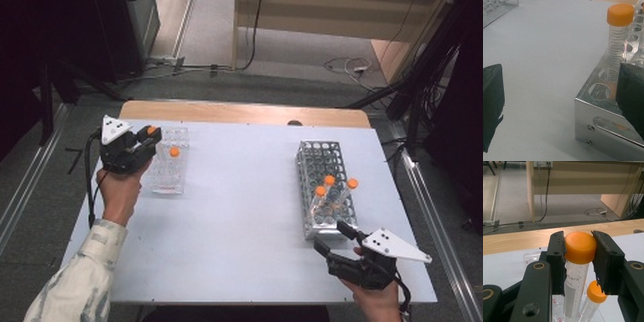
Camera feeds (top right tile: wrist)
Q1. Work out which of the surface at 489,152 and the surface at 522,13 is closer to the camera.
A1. surface at 489,152

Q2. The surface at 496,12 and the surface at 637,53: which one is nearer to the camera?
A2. surface at 637,53

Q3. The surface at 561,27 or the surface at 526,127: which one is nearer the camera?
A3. surface at 526,127

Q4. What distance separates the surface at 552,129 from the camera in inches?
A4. 8.7

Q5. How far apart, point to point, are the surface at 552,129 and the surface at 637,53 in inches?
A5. 5.0

